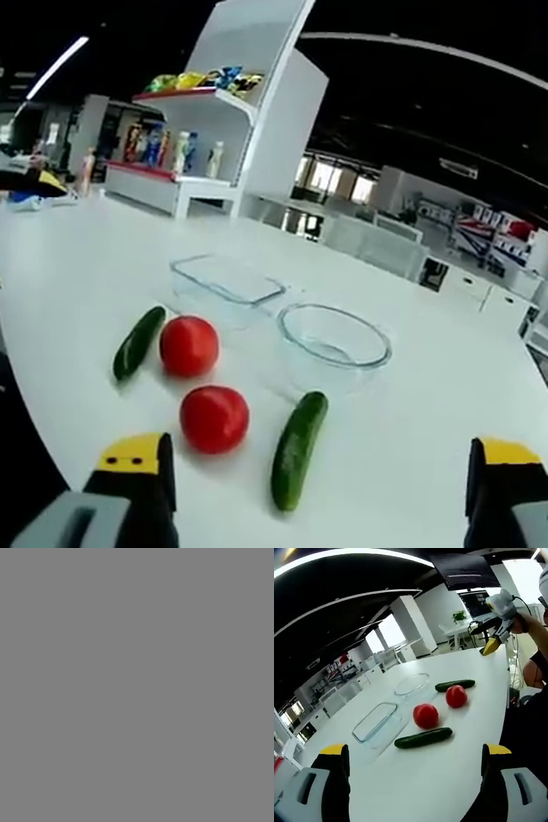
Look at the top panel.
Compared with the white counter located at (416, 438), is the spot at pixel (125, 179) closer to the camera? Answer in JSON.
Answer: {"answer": false}
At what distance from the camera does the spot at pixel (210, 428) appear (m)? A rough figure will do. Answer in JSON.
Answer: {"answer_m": 0.23}
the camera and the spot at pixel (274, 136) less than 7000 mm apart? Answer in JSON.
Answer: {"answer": true}
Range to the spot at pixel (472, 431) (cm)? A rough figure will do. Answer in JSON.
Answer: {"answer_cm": 31}
